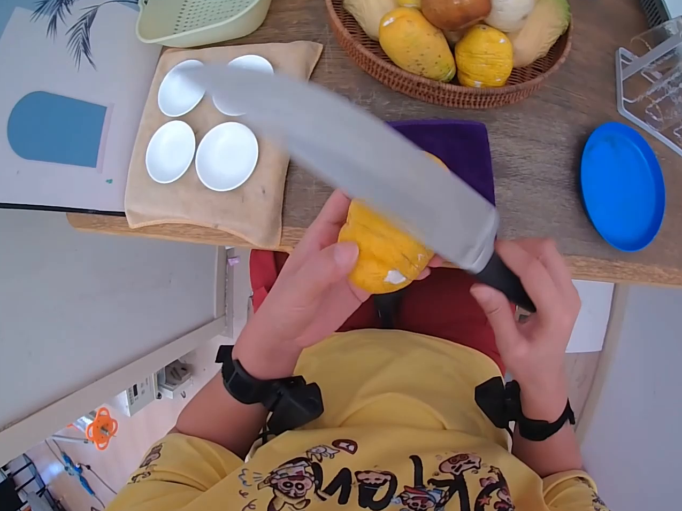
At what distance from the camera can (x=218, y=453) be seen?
0.242 metres

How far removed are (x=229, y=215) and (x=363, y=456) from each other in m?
0.306

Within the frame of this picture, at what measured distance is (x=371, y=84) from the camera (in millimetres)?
380

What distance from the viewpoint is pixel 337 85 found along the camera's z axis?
1.276 feet

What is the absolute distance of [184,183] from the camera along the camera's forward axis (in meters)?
0.393

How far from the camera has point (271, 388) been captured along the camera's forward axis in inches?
10.68

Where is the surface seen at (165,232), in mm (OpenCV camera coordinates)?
(-254, -34, 427)

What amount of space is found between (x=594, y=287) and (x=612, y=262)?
2.587 ft

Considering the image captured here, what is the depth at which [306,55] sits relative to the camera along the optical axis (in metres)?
0.364

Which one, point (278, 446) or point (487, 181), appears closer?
point (278, 446)

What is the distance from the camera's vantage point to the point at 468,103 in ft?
1.140

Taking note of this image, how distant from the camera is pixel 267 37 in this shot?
0.394m

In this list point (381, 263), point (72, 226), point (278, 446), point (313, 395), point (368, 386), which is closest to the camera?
point (381, 263)

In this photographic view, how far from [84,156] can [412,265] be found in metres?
0.465

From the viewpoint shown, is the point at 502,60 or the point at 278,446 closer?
the point at 278,446

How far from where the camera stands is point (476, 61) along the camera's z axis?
28.6cm

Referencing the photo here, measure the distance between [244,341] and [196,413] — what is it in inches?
4.29

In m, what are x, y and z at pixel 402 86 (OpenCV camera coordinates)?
(0.072, -0.203, 0.352)

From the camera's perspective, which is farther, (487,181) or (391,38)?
(487,181)

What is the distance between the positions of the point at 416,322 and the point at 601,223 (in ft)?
1.001

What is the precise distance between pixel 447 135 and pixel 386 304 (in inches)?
11.34

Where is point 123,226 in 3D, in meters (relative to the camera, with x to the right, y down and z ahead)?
(-0.346, -0.046, 0.439)

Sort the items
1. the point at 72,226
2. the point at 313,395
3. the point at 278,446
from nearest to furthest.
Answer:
the point at 278,446
the point at 313,395
the point at 72,226
